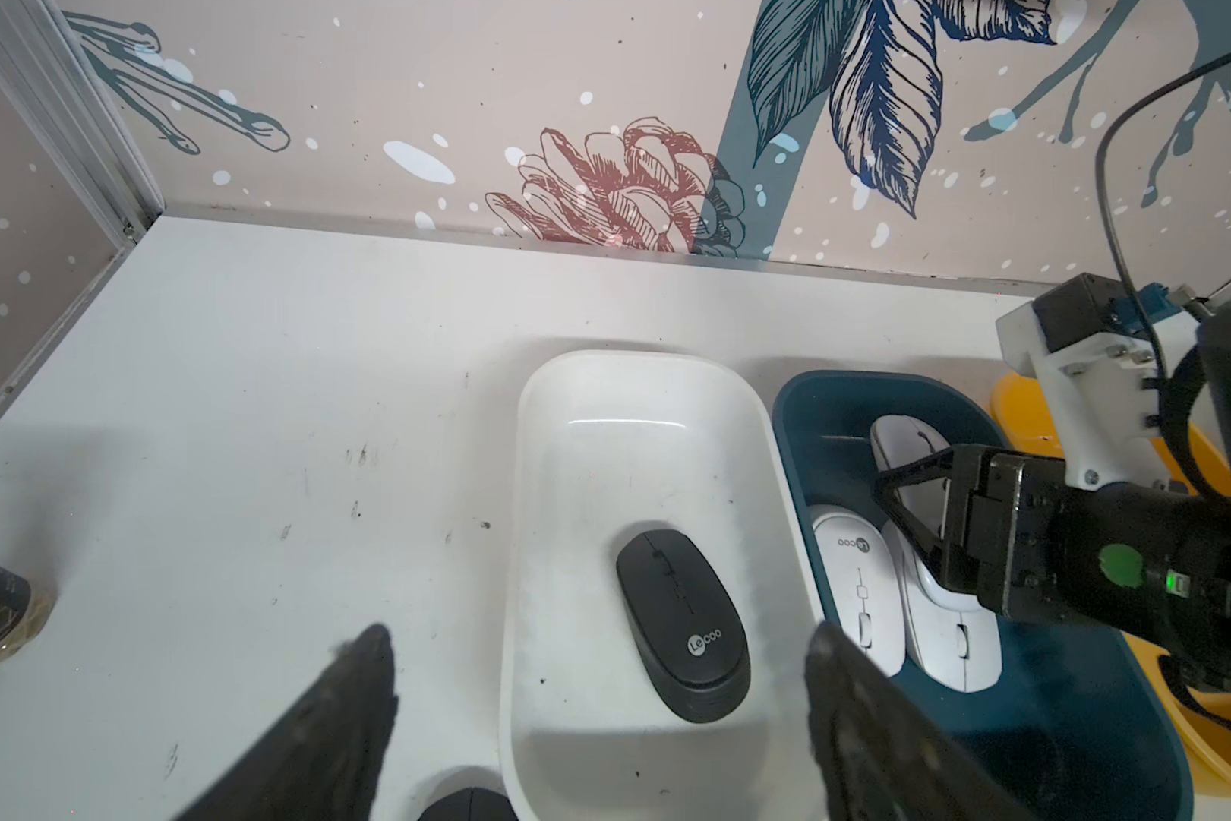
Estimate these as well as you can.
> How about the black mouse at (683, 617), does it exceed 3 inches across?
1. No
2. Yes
1
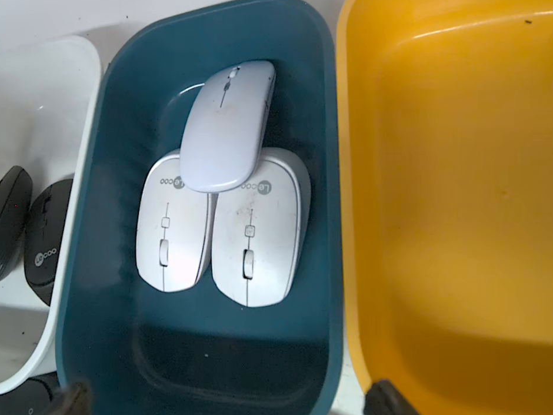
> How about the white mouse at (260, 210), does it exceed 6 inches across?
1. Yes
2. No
2
